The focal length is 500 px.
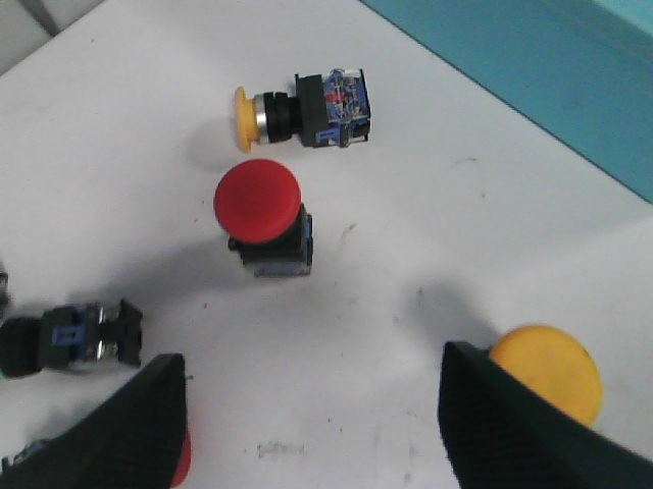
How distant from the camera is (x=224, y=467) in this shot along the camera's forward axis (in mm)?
247

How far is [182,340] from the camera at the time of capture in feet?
0.879

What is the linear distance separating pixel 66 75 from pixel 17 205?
9.3cm

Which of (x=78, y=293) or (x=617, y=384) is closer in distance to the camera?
(x=617, y=384)

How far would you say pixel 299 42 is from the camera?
12.95 inches

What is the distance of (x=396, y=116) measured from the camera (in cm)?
30.4

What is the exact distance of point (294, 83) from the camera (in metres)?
0.319

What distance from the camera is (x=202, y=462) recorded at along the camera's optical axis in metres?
0.248

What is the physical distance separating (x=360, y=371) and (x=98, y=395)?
137 millimetres

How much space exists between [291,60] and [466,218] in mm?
151

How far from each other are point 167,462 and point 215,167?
0.225 meters

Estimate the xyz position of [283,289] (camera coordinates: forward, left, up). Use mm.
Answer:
(274, 24, -37)

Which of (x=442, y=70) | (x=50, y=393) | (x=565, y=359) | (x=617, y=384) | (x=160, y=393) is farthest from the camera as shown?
(x=442, y=70)

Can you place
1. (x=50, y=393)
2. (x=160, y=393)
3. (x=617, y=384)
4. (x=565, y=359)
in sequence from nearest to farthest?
1. (x=160, y=393)
2. (x=565, y=359)
3. (x=617, y=384)
4. (x=50, y=393)

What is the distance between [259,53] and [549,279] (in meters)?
0.224

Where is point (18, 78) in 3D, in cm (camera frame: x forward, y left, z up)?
(33.5, 20.4, 9.5)

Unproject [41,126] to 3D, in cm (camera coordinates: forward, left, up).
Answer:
(32.4, 18.4, 6.1)

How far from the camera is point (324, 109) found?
0.909ft

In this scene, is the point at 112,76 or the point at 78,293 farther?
the point at 112,76

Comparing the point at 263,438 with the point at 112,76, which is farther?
the point at 112,76

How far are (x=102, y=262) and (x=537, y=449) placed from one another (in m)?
0.268

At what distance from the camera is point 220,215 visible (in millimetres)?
207

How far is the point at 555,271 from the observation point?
10.49 inches
